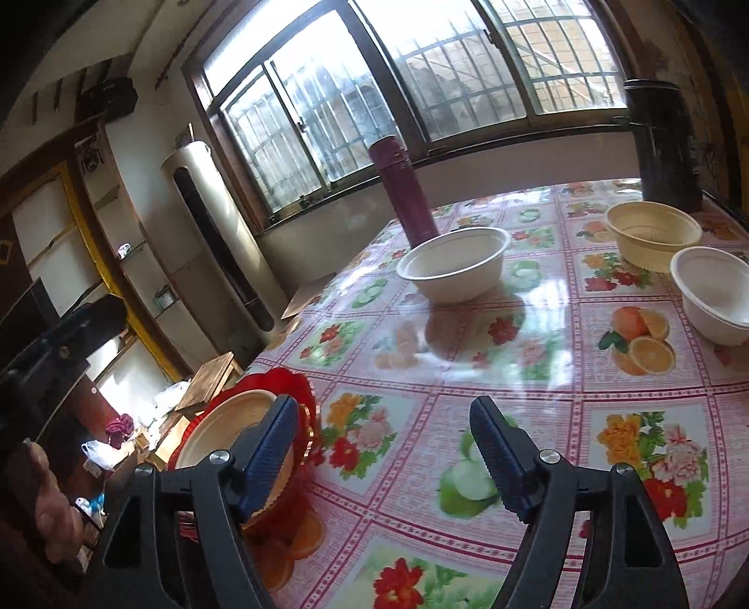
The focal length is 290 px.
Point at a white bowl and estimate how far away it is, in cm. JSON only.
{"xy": [466, 271], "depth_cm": 28.2}
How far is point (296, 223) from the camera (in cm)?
177.6
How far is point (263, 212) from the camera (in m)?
1.966
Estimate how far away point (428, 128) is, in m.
1.277
